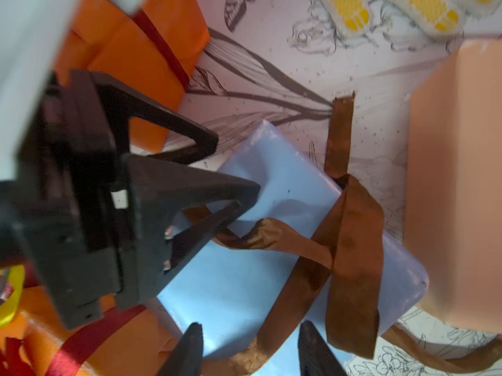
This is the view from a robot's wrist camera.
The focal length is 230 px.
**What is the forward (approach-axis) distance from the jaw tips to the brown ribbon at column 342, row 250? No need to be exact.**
about 3 centimeters

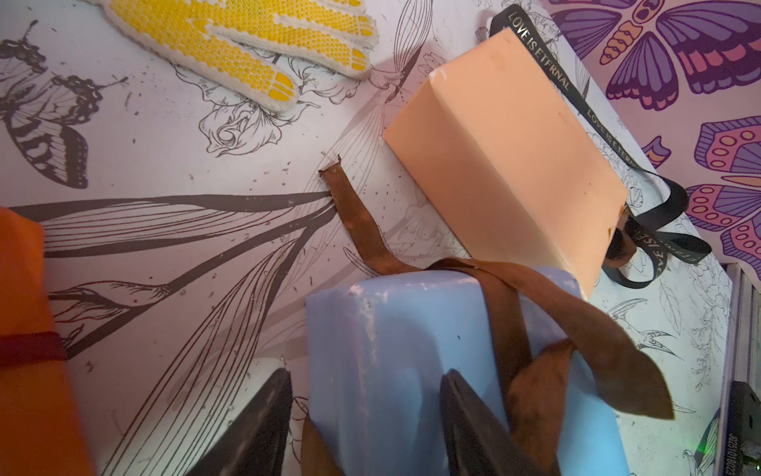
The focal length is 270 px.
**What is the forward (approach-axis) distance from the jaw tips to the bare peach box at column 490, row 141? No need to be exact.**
about 11 centimeters

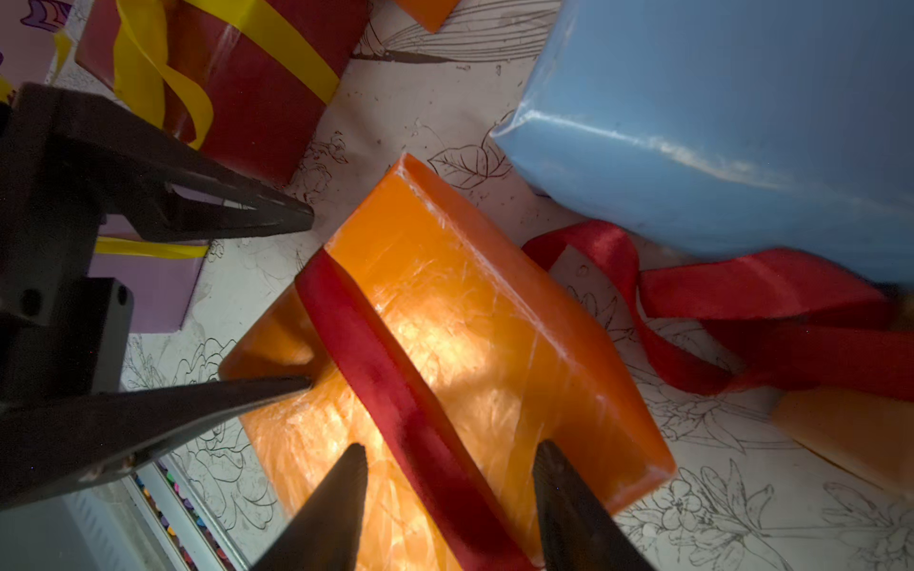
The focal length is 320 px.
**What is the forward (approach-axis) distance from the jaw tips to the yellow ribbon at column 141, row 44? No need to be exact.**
about 13 centimeters

